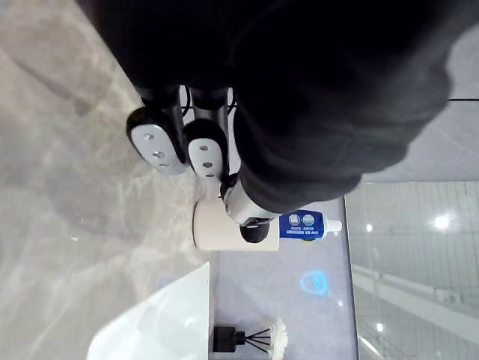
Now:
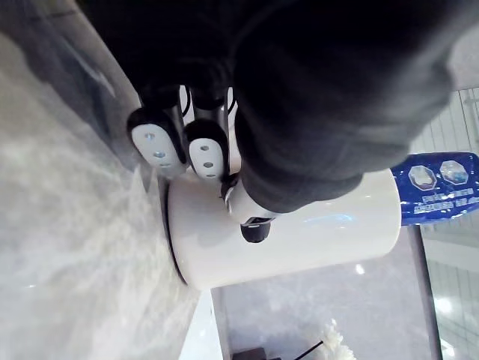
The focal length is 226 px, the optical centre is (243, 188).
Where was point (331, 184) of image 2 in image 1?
on the gripper
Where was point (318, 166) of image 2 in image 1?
on the gripper
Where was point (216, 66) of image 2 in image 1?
on the gripper
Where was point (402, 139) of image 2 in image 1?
on the gripper
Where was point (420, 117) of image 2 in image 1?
on the gripper
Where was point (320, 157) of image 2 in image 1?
on the gripper
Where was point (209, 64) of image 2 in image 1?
on the gripper
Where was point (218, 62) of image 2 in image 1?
on the gripper
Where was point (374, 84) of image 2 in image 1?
on the gripper
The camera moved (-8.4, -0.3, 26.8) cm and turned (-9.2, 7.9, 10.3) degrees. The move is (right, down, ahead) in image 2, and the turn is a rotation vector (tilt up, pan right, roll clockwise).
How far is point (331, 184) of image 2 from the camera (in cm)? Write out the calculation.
Same point in image 1: it moves with the camera, so can't triangulate
Depth ≈ 6.7 cm
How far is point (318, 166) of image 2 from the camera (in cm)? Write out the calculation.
Same point in image 1: it moves with the camera, so can't triangulate
Depth ≈ 6.0 cm
